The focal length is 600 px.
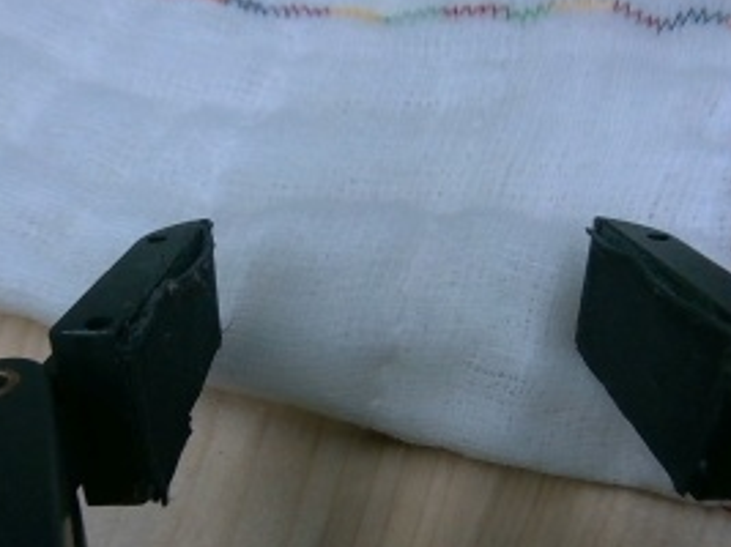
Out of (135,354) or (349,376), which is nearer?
(135,354)

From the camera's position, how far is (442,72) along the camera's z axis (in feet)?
0.414

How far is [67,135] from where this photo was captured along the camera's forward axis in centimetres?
13.0

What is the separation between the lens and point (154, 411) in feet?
0.234

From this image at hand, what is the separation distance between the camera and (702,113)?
0.112 metres

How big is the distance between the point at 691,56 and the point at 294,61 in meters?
0.086

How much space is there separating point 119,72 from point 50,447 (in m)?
0.107

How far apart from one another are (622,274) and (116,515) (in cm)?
9.8

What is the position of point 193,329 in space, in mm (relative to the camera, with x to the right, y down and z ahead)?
(-24, 8, 82)

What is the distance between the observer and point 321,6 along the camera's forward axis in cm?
14.3

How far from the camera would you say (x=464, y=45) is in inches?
5.13

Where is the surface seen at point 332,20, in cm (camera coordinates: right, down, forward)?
(-0.8, -6.0, 14.2)

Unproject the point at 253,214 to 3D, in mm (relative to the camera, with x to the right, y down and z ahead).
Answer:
(-20, -10, 104)

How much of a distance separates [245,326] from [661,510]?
79mm

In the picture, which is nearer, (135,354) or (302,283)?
(135,354)

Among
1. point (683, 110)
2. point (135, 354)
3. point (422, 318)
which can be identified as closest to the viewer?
point (135, 354)

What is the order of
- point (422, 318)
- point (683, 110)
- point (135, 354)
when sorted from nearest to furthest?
1. point (135, 354)
2. point (422, 318)
3. point (683, 110)

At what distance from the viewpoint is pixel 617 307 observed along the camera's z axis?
84 millimetres

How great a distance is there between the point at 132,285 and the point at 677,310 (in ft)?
0.221

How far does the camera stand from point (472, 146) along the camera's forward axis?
0.109 meters

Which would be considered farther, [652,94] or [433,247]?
[652,94]

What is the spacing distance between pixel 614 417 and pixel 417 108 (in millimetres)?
66

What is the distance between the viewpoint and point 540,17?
133mm
